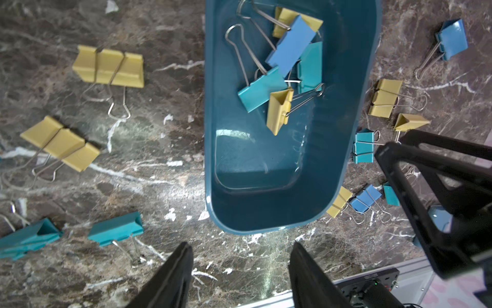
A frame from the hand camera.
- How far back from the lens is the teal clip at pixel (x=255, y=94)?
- 19.4 centimetres
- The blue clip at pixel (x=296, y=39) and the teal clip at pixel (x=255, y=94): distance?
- 6.8 centimetres
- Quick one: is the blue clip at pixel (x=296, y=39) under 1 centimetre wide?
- No
